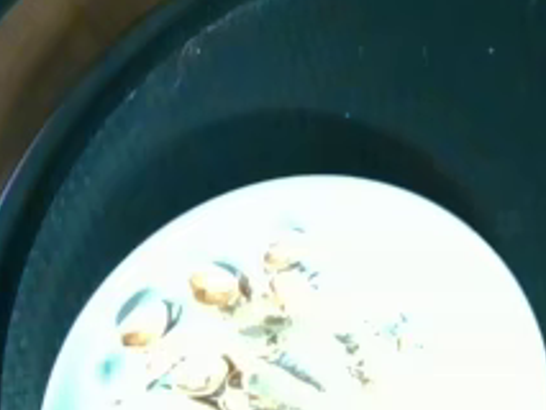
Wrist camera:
Question: Estimate how far pixel (270, 147) lies from pixel (413, 213) in the physical scene. Give it in mm. Reply in plain English.
Answer: In the real scene, pixel (413, 213) and pixel (270, 147) are separated by 58 millimetres, point to point.

Question: Guess how far pixel (73, 1) is from the lens. Give it in mm. Reply in plain English.
Answer: The distance between the lens and pixel (73, 1) is 281 millimetres.

Question: Report the point-to-point distance between pixel (165, 147) and pixel (73, 1). Give it in mm. Reply in plain English.
Answer: As the crow flies, pixel (165, 147) to pixel (73, 1) is 59 millimetres.

Question: Please give distance of pixel (183, 242) from pixel (183, 290). Give it in mm. Reply in plain English.
Answer: Pixel (183, 290) lies at a distance from pixel (183, 242) of about 18 millimetres.

Question: Please tell me the depth of pixel (270, 147) as seen from the camera. Give it in mm. Reply in plain English.
Answer: The picture puts pixel (270, 147) at a depth of 302 millimetres.

Question: i need the depth for pixel (478, 221)
Give it in mm. Reply in plain English.
Answer: The distance between the lens and pixel (478, 221) is 326 millimetres.

Question: Could you estimate how far pixel (413, 213) is from the camera in mm? Reply in plain English.
Answer: Relative to the camera, pixel (413, 213) sits at a depth of 308 millimetres.

